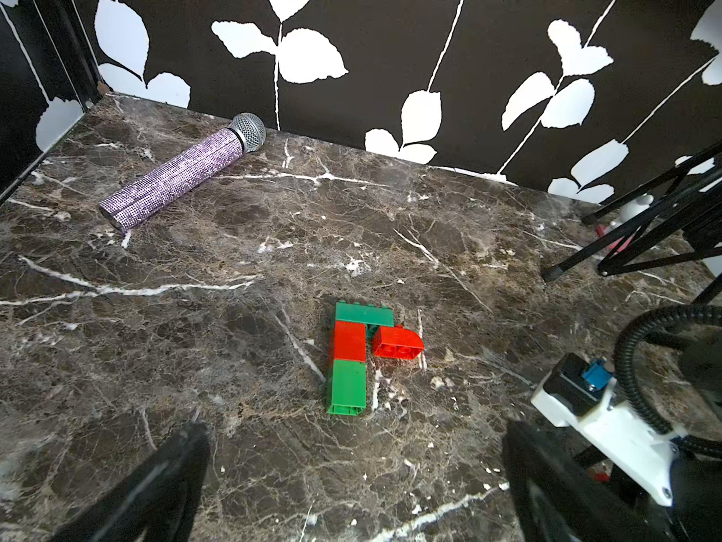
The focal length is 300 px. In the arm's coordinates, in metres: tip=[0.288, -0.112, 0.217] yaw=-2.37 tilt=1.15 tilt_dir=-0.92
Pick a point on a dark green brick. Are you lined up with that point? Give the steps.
Dark green brick: pixel (363, 314)
Where the gripper would land, going straight down: (291, 488)
Offset right in the picture ~ 0.057 m
Offset up in the picture ~ 0.140 m
Picture right, in the arm's axes = (cos(yaw), sin(yaw)) = (cos(-2.37), sin(-2.37)) = (-0.717, -0.697)
Picture up, in the arm's axes = (-sin(yaw), cos(yaw)) = (0.697, -0.717)
Move = offset right * picture right + offset up * picture up = 0.057 * (-0.717, -0.697) + 0.140 * (0.697, -0.717) = (0.057, -0.140) m
Goal = tip + move = (0.288, -0.112) + (0.057, -0.140) = (0.345, -0.252) m
Distance to move = sqrt(0.057**2 + (-0.140)**2) = 0.151 m
Lined up (within 0.02 m)? 0.151 >= 0.02, so no
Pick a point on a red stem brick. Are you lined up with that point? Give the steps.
Red stem brick: pixel (349, 342)
Where the gripper would land, going straight down: (291, 488)
Offset right in the picture ~ 0.042 m
Offset up in the picture ~ 0.109 m
Picture right, in the arm's axes = (cos(yaw), sin(yaw)) = (cos(-2.37), sin(-2.37)) = (-0.717, -0.697)
Picture up, in the arm's axes = (-sin(yaw), cos(yaw)) = (0.697, -0.717)
Move = offset right * picture right + offset up * picture up = 0.042 * (-0.717, -0.697) + 0.109 * (0.697, -0.717) = (0.046, -0.107) m
Goal = tip + move = (0.288, -0.112) + (0.046, -0.107) = (0.334, -0.219) m
Distance to move = sqrt(0.046**2 + (-0.107)**2) = 0.116 m
Lined up (within 0.02 m)? 0.116 >= 0.02, so no
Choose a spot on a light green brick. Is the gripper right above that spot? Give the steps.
Light green brick: pixel (347, 386)
Where the gripper would land, going straight down: (291, 488)
Offset right in the picture ~ 0.039 m
Offset up in the picture ~ 0.069 m
Picture right, in the arm's axes = (cos(yaw), sin(yaw)) = (cos(-2.37), sin(-2.37)) = (-0.717, -0.697)
Picture up, in the arm's axes = (-sin(yaw), cos(yaw)) = (0.697, -0.717)
Move = offset right * picture right + offset up * picture up = 0.039 * (-0.717, -0.697) + 0.069 * (0.697, -0.717) = (0.020, -0.077) m
Goal = tip + move = (0.288, -0.112) + (0.020, -0.077) = (0.308, -0.189) m
Distance to move = sqrt(0.020**2 + (-0.077)**2) = 0.080 m
Lined up (within 0.02 m)? 0.080 >= 0.02, so no
